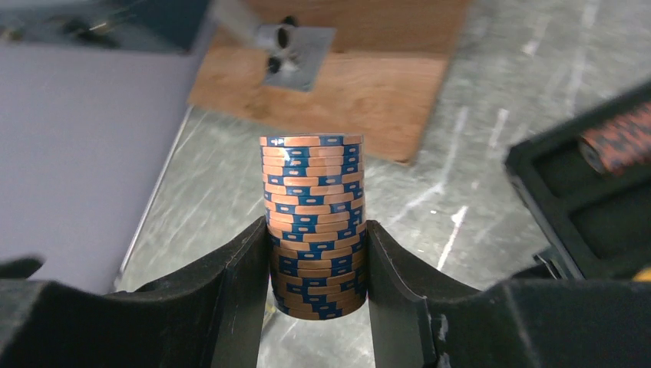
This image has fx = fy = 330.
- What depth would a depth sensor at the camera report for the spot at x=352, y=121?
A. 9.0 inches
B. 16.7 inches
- B. 16.7 inches
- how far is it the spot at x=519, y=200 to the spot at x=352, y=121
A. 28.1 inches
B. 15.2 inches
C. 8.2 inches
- C. 8.2 inches
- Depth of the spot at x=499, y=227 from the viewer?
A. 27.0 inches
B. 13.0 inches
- B. 13.0 inches
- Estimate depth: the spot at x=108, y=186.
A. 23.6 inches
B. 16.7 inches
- A. 23.6 inches
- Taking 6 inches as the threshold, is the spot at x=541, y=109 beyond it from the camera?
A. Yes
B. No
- A. Yes
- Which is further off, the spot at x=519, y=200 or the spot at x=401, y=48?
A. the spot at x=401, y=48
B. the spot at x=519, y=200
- A. the spot at x=401, y=48
